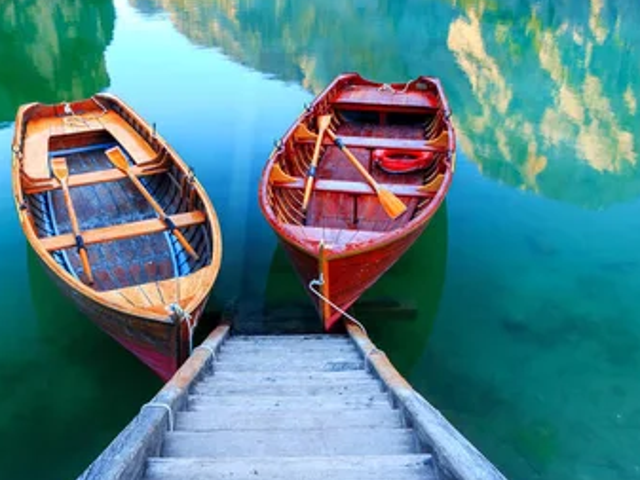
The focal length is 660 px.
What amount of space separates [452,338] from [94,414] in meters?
4.51

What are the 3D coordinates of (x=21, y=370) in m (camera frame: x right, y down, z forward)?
(-3.61, 1.59, 7.87)

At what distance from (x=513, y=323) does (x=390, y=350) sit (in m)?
1.75

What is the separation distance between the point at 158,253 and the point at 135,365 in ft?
4.53

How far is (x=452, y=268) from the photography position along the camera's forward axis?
1005 cm

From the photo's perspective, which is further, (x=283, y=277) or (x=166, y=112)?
(x=166, y=112)

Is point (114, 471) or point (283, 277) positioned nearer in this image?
point (114, 471)

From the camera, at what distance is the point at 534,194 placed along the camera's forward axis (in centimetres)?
1218

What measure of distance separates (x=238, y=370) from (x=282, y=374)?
554mm

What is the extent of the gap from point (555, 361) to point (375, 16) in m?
22.0

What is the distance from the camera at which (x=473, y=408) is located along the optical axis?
299 inches

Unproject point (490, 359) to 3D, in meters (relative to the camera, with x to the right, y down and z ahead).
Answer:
(2.11, 1.48, 8.29)

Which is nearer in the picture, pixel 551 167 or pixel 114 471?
pixel 114 471

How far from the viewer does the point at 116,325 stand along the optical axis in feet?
22.4

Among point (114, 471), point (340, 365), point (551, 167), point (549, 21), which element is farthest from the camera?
point (549, 21)

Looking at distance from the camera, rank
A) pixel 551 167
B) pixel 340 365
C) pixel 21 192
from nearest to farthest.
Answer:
pixel 340 365, pixel 21 192, pixel 551 167

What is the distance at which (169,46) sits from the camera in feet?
71.8

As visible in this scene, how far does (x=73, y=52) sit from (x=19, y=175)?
13.8 m

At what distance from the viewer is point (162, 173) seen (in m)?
9.84

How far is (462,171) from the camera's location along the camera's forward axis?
511 inches

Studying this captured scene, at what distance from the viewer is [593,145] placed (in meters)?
14.6

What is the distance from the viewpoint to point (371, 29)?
86.4 ft

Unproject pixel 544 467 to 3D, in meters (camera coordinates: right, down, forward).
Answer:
(2.28, 2.32, 6.86)
